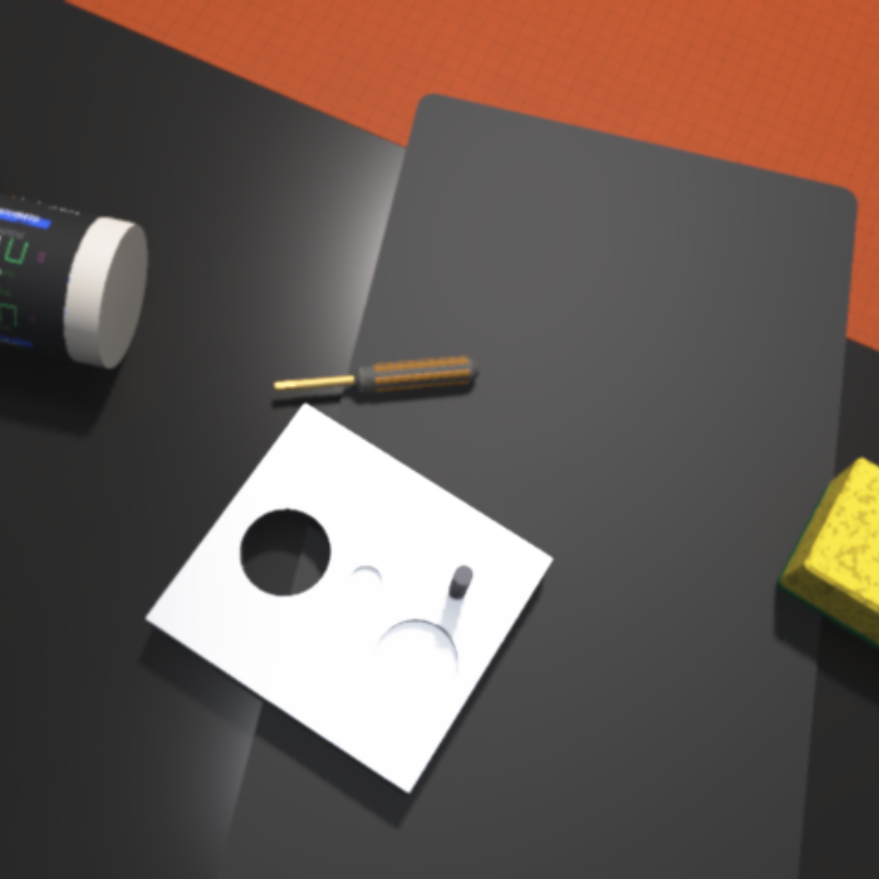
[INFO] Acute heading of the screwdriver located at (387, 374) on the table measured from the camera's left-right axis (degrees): 8
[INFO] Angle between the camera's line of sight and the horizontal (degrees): 69
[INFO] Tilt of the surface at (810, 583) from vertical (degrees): 1
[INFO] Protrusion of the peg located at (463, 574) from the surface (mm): 29
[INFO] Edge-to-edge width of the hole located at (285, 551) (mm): 41
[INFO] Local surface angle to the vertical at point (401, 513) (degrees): 90
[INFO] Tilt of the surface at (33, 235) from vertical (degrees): 82
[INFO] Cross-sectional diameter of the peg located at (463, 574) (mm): 9
